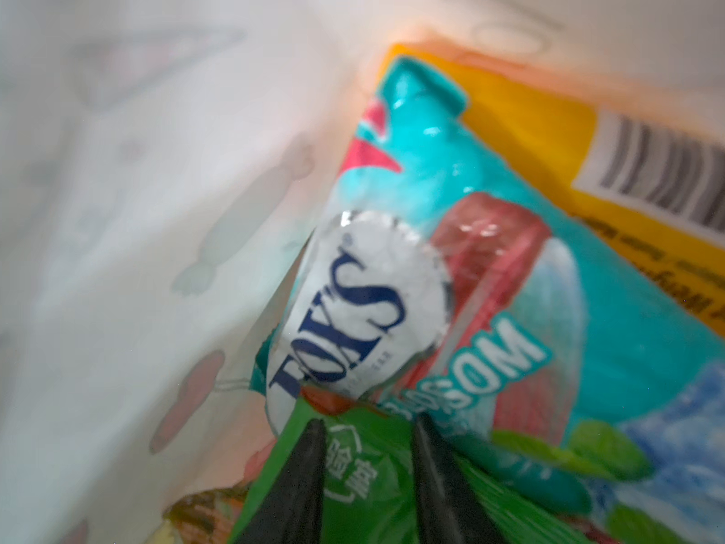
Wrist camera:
How far does the spot at <340, 441> sit from the green packet at pixel <369, 474>? Reply in plain English. About 1.1 centimeters, straight-line.
how much behind the spot at <367, 212> is the green packet at pixel <369, 474>
Reply in plain English. by 2.3 centimeters
Distance of the spot at <360, 329> from camera < 3.3 centimeters? Answer yes or no. no
For the spot at <402, 250> and the spot at <297, 318>, which is farther from the camera? Reply in plain English. The spot at <297, 318> is more distant.
